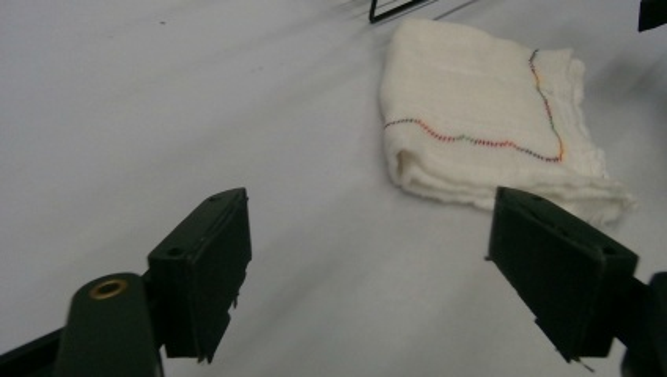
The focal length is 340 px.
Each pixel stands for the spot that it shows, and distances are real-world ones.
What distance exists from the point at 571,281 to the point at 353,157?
13.9 cm

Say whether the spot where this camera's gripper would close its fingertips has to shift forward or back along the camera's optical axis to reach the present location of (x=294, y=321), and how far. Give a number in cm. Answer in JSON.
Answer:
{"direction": "forward", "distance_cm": 3.4}

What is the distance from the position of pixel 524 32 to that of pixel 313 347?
309mm

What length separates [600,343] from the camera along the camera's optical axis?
0.225 feet

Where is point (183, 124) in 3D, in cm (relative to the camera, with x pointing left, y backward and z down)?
(8.7, -19.6, -3.7)

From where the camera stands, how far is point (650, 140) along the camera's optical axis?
0.240 metres

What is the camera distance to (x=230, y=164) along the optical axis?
18.6 centimetres

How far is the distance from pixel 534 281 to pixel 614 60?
1.027 feet

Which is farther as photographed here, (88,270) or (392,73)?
(392,73)

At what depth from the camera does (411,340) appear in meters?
0.149

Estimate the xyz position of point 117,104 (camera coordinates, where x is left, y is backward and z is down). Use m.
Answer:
(0.127, -0.198, -0.049)

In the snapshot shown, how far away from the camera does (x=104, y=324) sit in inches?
2.18

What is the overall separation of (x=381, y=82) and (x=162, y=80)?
13.9cm

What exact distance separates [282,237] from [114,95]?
0.137m

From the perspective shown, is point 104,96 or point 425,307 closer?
point 425,307

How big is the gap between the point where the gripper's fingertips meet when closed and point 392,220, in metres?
0.071

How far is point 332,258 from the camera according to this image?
165 millimetres

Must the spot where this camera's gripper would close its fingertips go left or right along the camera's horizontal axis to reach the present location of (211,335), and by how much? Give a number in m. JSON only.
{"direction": "left", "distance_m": 0.036}

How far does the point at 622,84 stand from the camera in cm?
27.2

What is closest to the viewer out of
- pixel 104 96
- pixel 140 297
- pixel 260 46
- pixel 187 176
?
pixel 140 297

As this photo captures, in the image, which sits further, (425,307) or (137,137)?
(137,137)

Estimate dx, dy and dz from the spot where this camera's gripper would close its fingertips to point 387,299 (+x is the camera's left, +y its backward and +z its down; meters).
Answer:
(-0.015, -0.044, 0.044)

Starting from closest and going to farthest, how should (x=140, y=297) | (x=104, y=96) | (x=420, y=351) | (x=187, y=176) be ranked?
(x=140, y=297)
(x=420, y=351)
(x=187, y=176)
(x=104, y=96)

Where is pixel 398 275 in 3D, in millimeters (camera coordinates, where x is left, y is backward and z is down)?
(-31, -165, 42)

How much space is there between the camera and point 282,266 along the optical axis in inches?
6.30

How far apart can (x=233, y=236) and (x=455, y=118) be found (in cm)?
16.2

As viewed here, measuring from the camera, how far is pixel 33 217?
15.7cm
